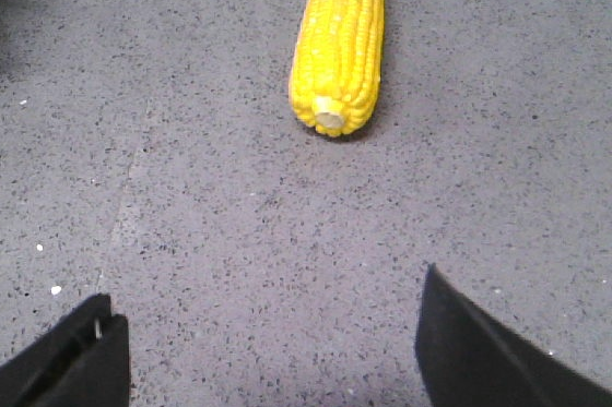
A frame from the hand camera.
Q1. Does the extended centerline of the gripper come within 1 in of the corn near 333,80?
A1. No.

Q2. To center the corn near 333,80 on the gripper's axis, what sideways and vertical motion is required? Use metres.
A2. 0.036 to the right and 0.020 up

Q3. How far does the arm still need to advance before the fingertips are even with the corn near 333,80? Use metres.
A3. 0.192

